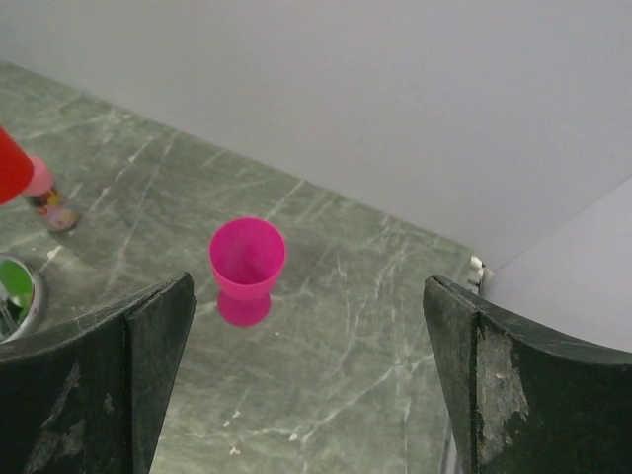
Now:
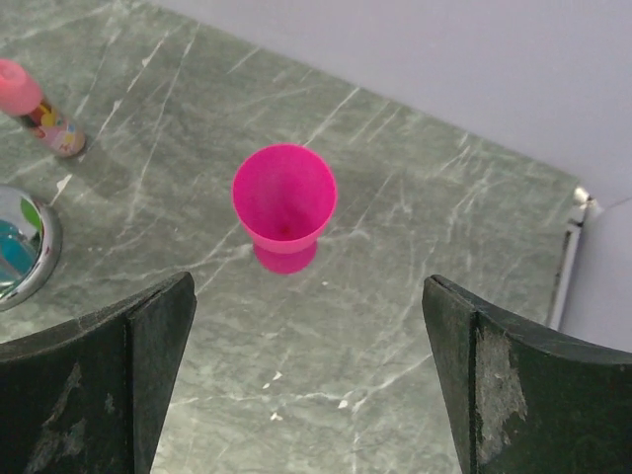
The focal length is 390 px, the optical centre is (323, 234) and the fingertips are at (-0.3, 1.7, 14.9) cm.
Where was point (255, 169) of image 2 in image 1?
[225, 235]
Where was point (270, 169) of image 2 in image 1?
[236, 236]
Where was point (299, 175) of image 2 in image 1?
[258, 241]
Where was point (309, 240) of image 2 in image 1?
[266, 287]
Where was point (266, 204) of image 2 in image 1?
[231, 264]
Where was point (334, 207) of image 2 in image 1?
[284, 262]
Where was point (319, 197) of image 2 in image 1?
[273, 257]
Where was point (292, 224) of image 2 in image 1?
[251, 282]
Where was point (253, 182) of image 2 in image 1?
[223, 245]
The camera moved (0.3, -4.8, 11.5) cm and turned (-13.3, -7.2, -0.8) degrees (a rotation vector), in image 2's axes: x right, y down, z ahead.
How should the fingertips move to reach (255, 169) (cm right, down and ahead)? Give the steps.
Same point in image 1: (225, 235)
Lens distortion: small
Corrected for the turn = (225, 235) rotated by (13.3, 7.2, 0.8) degrees = (275, 143)
Shift in y = 143 - 169 = -26 px
Pixels from centre = 143 - 234 = -91 px
Depth = (focal length * move down - pixels from centre * move ahead) / shift = (390 * (-4.8) - (-91) * 11.5) / (-26) = (-1872 - (-1046.5)) / (-26) = -825.5 / (-26) = 31.8 cm
Right of the camera = (x - centre x) * depth / focal length = (255 - 323) * 31.8 / 390 = -5.5 cm
Down from the camera = (y - centre y) * depth / focal length = (169 - 234) * 31.8 / 390 = -5.3 cm
Offset = (right, down, depth) - fingertips = (-5.5, -5.3, 31.8) - (-0.3, 1.7, 14.9) = (-5.2, -7.0, 16.9) cm
Would the fingertips close on that exact spot? no
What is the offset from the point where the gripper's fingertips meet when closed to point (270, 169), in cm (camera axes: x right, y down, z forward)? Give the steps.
Same point in image 1: (236, 236)
Lens distortion: small
Corrected for the turn = (236, 236) rotated by (13.3, 7.2, 0.8) degrees = (286, 144)
Shift in y = 144 - 169 = -25 px
Pixels from centre = 144 - 234 = -90 px
Depth = (focal length * move down - pixels from centre * move ahead) / shift = (390 * (-4.8) - (-90) * 11.5) / (-25) = (-1872 - (-1035)) / (-25) = -837 / (-25) = 33.5 cm
Right of the camera = (x - centre x) * depth / focal length = (270 - 323) * 33.5 / 390 = -4.6 cm
Down from the camera = (y - centre y) * depth / focal length = (169 - 234) * 33.5 / 390 = -5.6 cm
Offset = (right, down, depth) - fingertips = (-4.6, -5.6, 33.5) - (-0.3, 1.7, 14.9) = (-4.3, -7.3, 18.6) cm
Would the fingertips close on that exact spot? no
